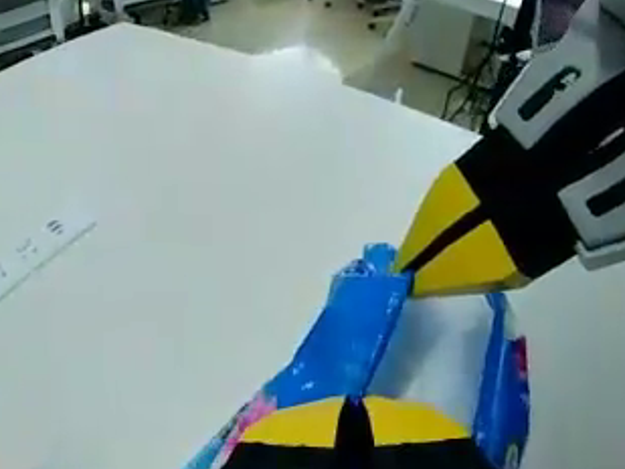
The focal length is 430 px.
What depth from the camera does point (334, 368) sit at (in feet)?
0.45

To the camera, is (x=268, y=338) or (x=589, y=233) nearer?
(x=589, y=233)

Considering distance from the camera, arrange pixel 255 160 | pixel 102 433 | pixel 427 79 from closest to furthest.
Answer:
pixel 102 433 → pixel 255 160 → pixel 427 79

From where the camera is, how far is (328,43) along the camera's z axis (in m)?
3.04

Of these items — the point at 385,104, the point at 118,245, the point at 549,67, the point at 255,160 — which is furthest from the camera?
the point at 385,104

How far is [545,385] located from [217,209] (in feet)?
1.16

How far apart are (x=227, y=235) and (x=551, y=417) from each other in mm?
332

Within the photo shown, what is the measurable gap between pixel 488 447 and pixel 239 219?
13.55 inches

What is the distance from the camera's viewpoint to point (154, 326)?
0.33m

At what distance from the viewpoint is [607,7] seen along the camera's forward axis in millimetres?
98

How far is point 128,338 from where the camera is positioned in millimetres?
318

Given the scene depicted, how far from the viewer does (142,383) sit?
29.2cm

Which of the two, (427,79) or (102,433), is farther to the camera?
(427,79)

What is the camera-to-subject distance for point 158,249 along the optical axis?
390 mm

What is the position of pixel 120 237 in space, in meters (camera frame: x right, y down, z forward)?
(-0.191, 0.005, 0.395)

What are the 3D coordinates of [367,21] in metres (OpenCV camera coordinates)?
(0.469, -1.948, 3.554)

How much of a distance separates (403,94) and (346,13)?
1.79 m

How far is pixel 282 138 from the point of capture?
1.770 feet

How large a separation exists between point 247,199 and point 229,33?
315.8cm

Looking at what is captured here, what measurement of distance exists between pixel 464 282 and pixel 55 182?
0.48 meters

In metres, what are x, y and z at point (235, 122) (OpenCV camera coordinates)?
(-0.106, -0.150, 0.561)

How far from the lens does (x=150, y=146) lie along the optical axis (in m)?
0.51
